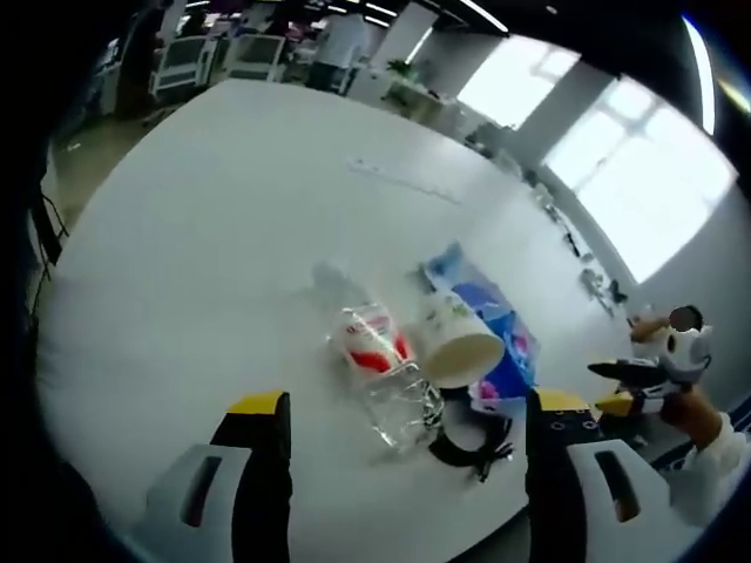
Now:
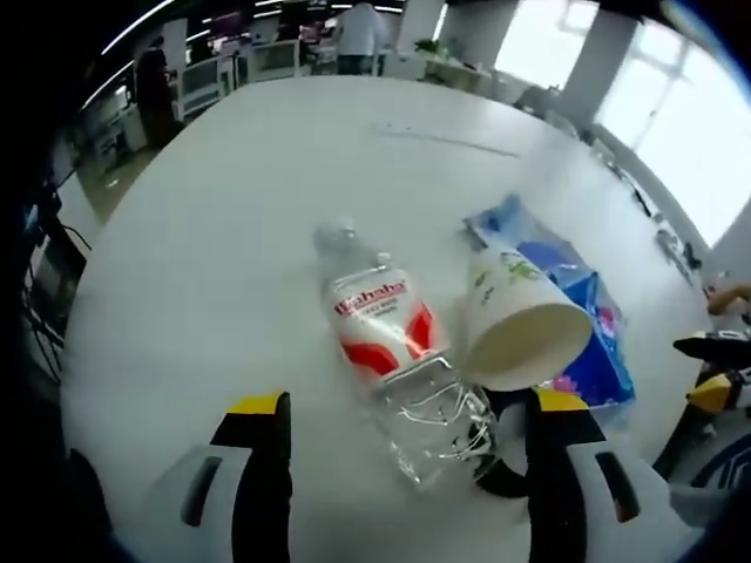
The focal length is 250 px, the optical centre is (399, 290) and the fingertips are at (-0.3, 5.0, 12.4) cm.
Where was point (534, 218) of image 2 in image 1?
[470, 263]
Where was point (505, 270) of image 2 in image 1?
[449, 310]
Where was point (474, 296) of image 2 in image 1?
[427, 324]
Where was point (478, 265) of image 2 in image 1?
[429, 304]
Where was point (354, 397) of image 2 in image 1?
[345, 391]
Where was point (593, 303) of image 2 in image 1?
[510, 332]
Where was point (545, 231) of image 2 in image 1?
[478, 274]
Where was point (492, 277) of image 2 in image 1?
[440, 314]
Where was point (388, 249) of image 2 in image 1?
[361, 281]
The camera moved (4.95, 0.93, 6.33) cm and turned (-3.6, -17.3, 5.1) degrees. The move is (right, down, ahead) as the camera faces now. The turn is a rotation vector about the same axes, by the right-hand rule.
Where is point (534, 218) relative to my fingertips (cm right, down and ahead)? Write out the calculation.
In image 1: (470, 263)
Lens distortion: too large to triangulate
Estimated depth ≈ 26.0 cm
Right of the camera ≈ 16.2 cm
Down from the camera ≈ -8.6 cm
Offset = (right, down, depth) − fingertips = (16.2, -8.6, 26.0) − (-0.3, 5.0, 12.4) = (16.5, -13.6, 13.6) cm
Is that point where the fingertips would close? no
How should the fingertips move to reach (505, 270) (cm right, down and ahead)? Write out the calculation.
In image 1: (449, 310)
Lens distortion: too large to triangulate
Estimated depth ≈ 13.3 cm
Right of the camera ≈ 6.0 cm
Down from the camera ≈ -1.1 cm
Offset = (right, down, depth) − fingertips = (6.0, -1.1, 13.3) − (-0.3, 5.0, 12.4) = (6.3, -6.1, 0.9) cm
Is that point where the fingertips would close? no
